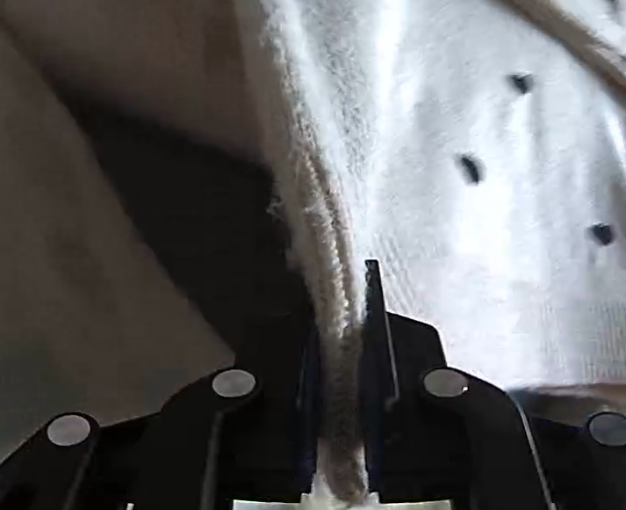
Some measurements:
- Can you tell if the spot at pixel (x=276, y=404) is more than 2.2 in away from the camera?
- yes
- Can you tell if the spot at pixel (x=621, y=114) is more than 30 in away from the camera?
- no
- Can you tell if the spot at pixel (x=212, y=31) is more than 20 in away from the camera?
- no
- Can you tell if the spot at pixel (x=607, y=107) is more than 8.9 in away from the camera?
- yes
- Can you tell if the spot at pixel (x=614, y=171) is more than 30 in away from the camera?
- no
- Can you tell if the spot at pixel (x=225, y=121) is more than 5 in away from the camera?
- yes
